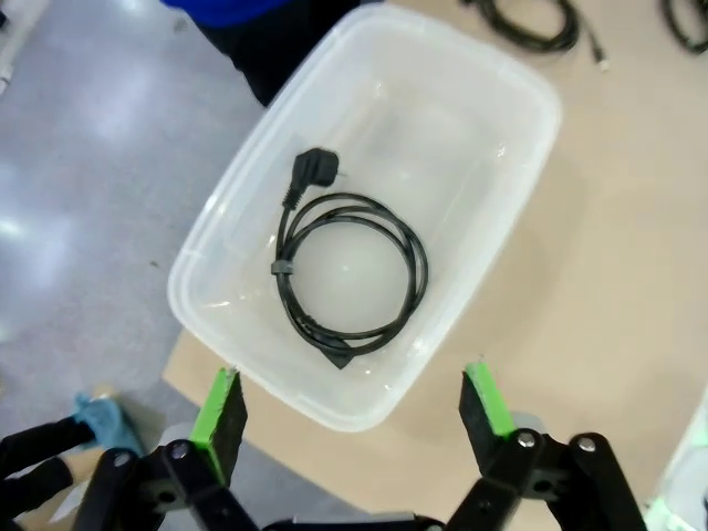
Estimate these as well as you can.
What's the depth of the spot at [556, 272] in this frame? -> 38.2 centimeters.
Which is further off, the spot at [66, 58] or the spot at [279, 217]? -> The more distant is the spot at [66, 58].
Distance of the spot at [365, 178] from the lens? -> I'd say 40.2 centimeters.
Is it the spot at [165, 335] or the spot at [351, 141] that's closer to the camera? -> Should be the spot at [351, 141].
